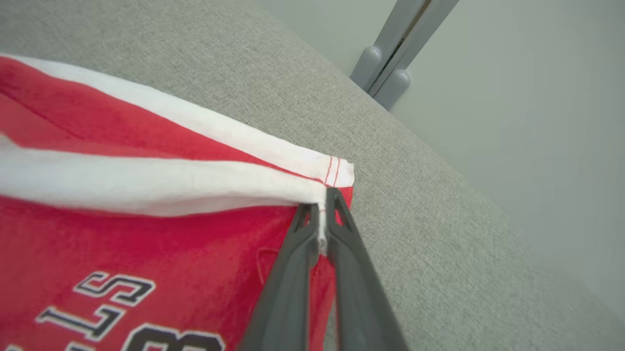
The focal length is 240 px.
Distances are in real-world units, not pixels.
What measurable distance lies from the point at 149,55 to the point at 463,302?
0.261 meters

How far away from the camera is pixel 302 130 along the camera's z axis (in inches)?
6.71

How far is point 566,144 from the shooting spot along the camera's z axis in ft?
1.114

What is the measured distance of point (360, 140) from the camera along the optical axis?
7.44 inches

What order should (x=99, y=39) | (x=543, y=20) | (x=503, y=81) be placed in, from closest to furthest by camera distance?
1. (x=99, y=39)
2. (x=543, y=20)
3. (x=503, y=81)

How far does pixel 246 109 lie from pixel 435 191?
0.158m

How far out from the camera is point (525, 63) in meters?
0.314

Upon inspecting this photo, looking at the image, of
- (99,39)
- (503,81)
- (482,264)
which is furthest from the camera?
(503,81)

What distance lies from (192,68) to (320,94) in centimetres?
9.4

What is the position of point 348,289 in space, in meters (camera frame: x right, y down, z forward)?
(0.009, 0.029, 0.061)

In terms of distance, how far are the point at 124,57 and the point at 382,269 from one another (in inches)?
8.08

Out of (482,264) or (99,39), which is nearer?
(99,39)

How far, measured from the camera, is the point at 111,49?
0.143 m

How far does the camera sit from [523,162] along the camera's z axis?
1.210ft

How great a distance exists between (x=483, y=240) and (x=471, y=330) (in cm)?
7.0

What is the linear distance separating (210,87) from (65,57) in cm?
8.1

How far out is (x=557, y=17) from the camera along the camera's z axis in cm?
26.6

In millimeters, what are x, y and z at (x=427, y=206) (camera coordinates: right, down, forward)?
(88, 25, 184)

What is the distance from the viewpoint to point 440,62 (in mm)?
360

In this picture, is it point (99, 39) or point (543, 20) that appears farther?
point (543, 20)

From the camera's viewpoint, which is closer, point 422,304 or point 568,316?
point 422,304

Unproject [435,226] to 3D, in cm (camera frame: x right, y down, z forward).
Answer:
(9.1, 3.9, 17.7)

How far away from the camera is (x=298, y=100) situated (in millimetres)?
183
